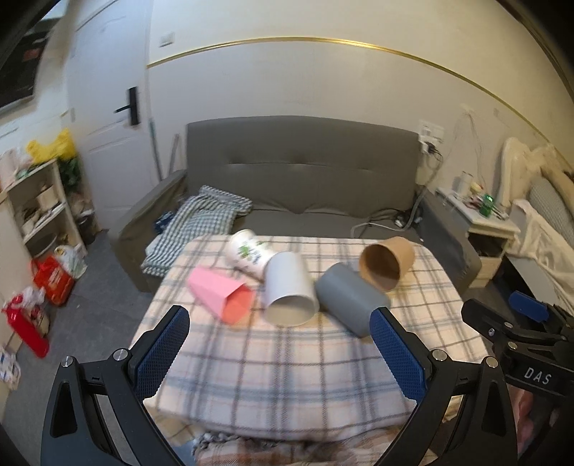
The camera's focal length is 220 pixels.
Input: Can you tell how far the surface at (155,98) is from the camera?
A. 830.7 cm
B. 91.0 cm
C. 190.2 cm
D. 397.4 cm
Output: B
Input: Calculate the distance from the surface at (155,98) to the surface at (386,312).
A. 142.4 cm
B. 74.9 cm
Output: A
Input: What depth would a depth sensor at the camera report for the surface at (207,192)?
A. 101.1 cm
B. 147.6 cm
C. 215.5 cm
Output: A
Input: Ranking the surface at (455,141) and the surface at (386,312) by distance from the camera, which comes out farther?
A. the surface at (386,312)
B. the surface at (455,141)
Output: B
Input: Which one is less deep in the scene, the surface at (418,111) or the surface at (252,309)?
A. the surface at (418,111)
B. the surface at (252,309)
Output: B
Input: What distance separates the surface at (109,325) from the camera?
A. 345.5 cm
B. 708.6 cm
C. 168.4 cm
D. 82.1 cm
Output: D
